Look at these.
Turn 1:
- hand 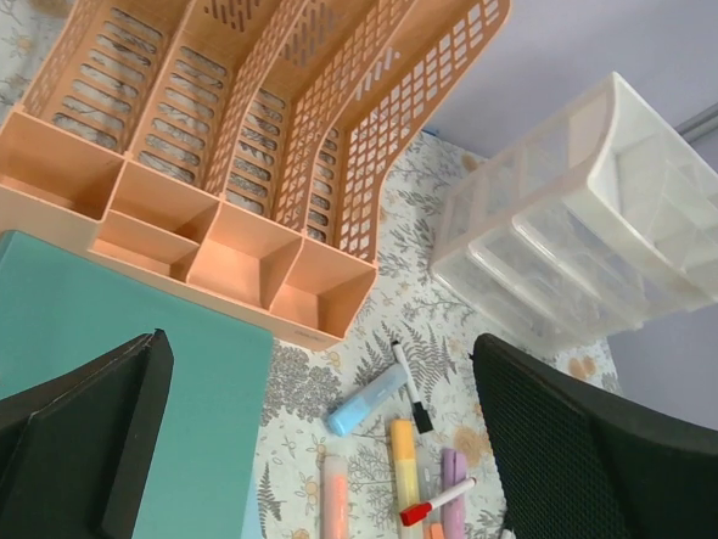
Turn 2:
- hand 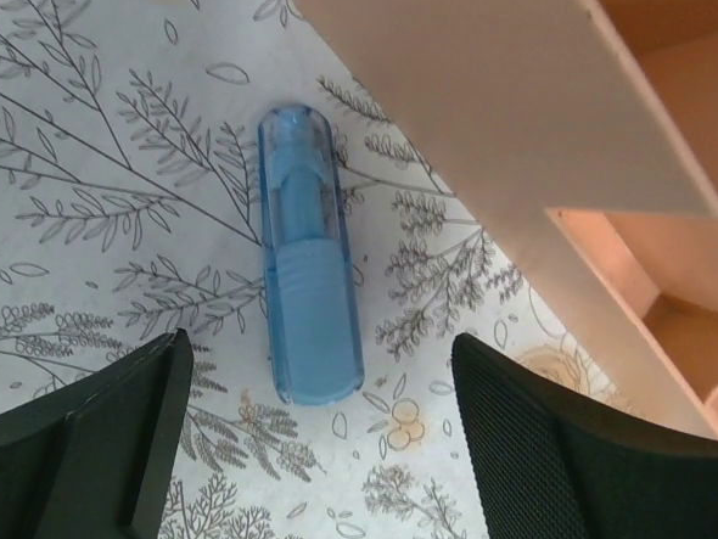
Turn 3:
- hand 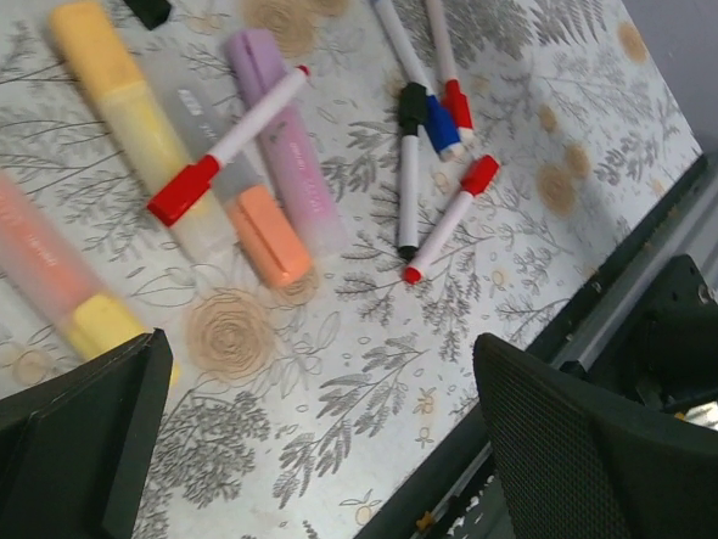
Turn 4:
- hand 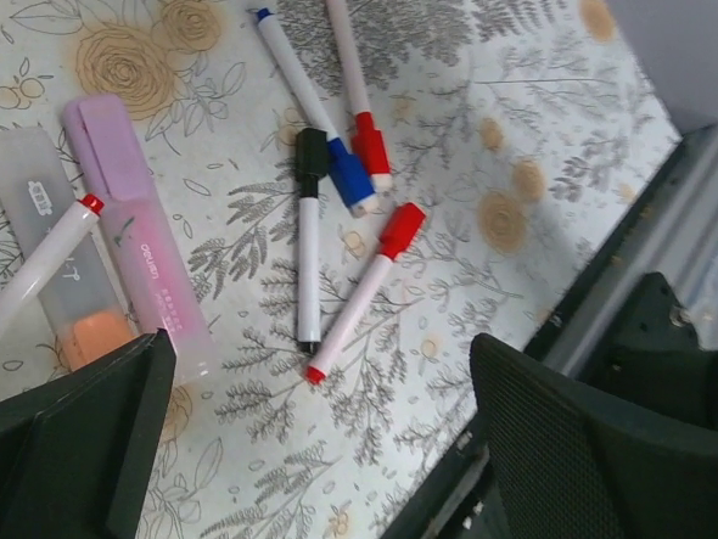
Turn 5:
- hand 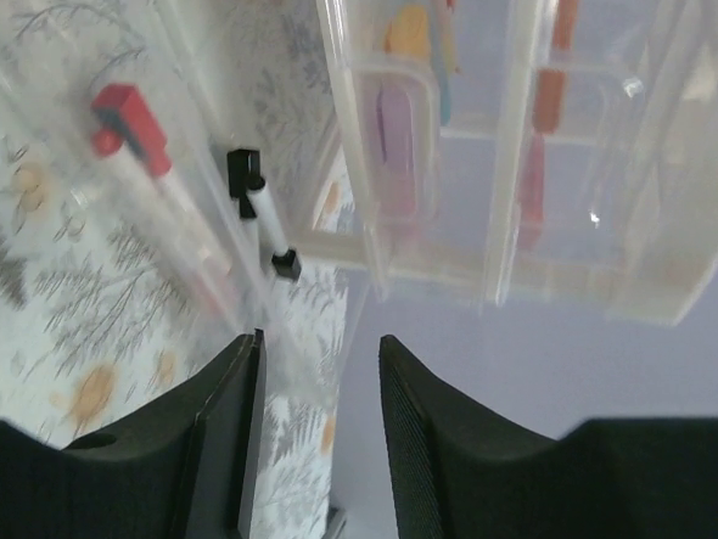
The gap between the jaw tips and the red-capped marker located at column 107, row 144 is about 9.2 cm.
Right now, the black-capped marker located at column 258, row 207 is 11.2 cm from the gripper tips.
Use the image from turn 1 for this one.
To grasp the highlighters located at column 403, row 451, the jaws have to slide right.
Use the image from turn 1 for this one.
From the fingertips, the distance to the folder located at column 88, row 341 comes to 31.0 cm.
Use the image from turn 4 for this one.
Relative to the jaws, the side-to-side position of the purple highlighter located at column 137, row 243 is 7.0 cm left.
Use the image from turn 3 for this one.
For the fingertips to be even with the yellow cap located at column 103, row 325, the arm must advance 2.5 cm.
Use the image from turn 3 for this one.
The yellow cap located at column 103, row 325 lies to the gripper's left.
